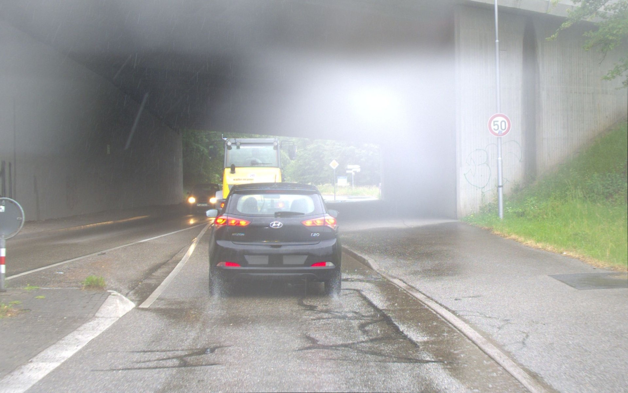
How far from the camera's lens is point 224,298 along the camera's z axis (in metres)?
13.8

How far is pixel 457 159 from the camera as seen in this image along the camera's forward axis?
36933 millimetres

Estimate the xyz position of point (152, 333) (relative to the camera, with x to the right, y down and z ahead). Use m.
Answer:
(-1.59, 1.39, 11.17)

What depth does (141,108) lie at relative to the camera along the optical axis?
5748cm

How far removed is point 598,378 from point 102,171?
41002 mm

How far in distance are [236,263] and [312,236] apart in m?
0.99

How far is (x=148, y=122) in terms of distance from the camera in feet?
196

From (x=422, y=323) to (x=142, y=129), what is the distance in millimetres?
46890

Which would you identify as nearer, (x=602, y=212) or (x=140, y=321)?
(x=140, y=321)

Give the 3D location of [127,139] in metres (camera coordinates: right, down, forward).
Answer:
(-8.79, -2.51, 53.38)

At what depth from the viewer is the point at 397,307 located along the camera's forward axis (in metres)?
13.7

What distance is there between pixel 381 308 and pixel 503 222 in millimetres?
15107

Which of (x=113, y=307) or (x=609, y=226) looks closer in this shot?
(x=113, y=307)

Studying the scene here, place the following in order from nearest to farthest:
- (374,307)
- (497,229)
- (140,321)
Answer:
1. (140,321)
2. (374,307)
3. (497,229)

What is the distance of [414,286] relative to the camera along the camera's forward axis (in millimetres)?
15642

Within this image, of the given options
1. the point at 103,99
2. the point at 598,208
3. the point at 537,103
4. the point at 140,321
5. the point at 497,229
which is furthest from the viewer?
the point at 103,99

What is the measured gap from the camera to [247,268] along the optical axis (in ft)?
45.2

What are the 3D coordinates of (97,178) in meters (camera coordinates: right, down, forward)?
(-8.94, -0.58, 46.88)

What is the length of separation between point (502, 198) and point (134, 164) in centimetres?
2502

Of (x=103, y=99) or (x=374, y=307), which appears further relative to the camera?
(x=103, y=99)

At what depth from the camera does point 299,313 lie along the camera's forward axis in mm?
13475

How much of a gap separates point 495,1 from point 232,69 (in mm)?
18961

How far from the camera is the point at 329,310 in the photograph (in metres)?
13.7
